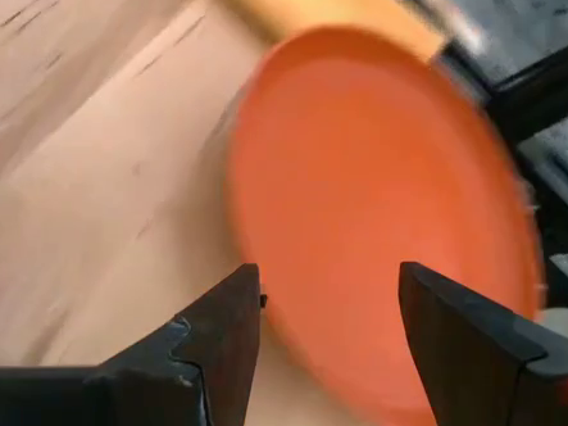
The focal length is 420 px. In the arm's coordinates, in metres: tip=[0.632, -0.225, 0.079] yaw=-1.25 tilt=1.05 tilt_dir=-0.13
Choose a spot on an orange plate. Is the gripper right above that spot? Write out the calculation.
Orange plate: at (371, 178)
Where the gripper would land: (213, 335)
Error right in the image ≈ 0.080 m
Error up in the image ≈ 0.095 m
Image right, in the arm's axes = (cos(yaw), sin(yaw)) = (cos(-1.25), sin(-1.25)) = (0.315, -0.949)
Image up, in the arm's axes = (-sin(yaw), cos(yaw)) = (0.949, 0.315)
Move = error right × image right + error up × image up = 0.080 × (0.315, -0.949) + 0.095 × (0.949, 0.315) = (0.115, -0.046) m
Goal = tip + move = (0.632, -0.225) + (0.115, -0.046) = (0.747, -0.271) m
Distance to move = √(0.115² + (-0.046)²) = 0.124 m
Lined up (within 0.02 m)? 0.124 ≥ 0.02, so no
